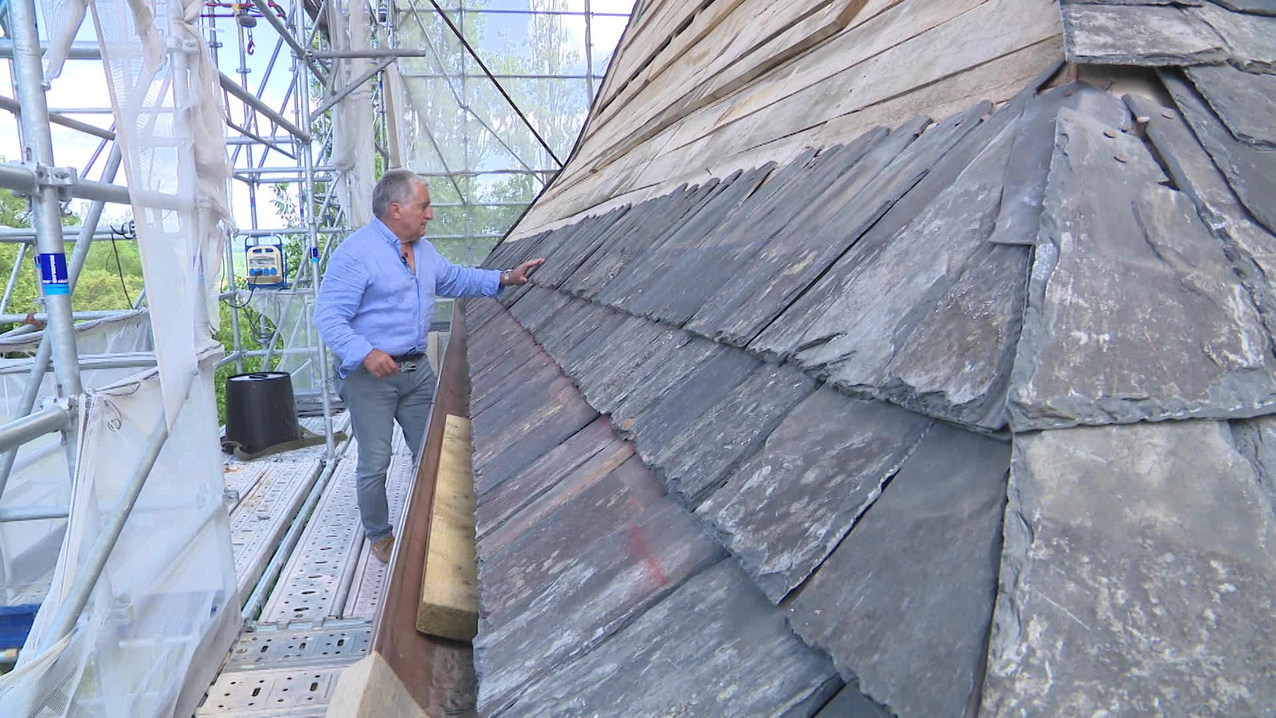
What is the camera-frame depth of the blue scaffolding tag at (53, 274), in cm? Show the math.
Opposite edges: (50, 253), (56, 295)
Physical span across the line of sight ≈ 15.0 cm
Span in pixels = √((56 - 50)² + (295 - 253)²) = 42 px
Focal length ≈ 770 px
Distance = focal length · physical span / span in pixels = 770 · 15.0 / 42 = 275.0 cm
